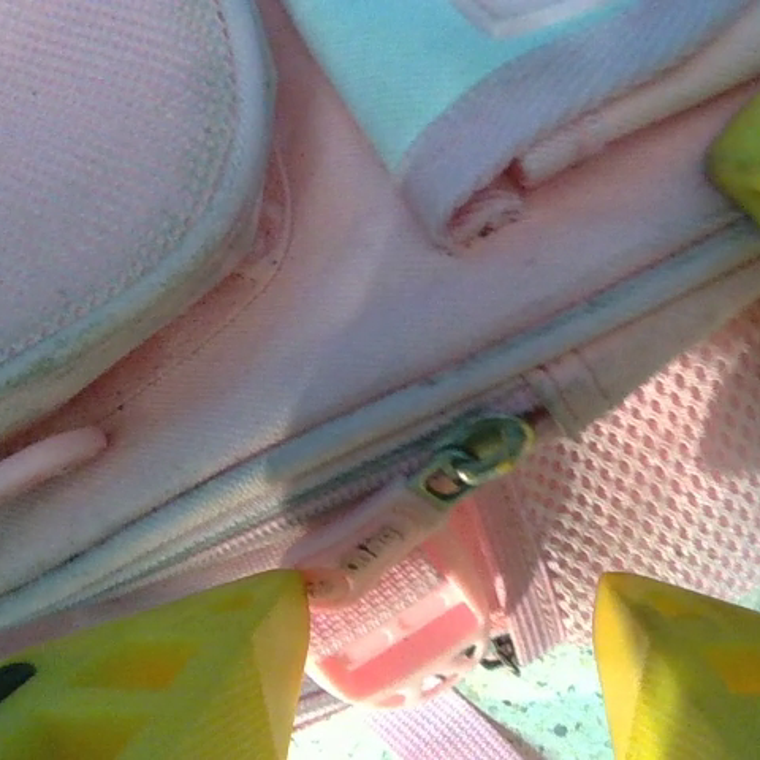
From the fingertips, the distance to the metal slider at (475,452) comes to 2.5 centimetres.
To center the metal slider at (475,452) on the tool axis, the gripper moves 0.4 centimetres to the right and 2.4 centimetres up.
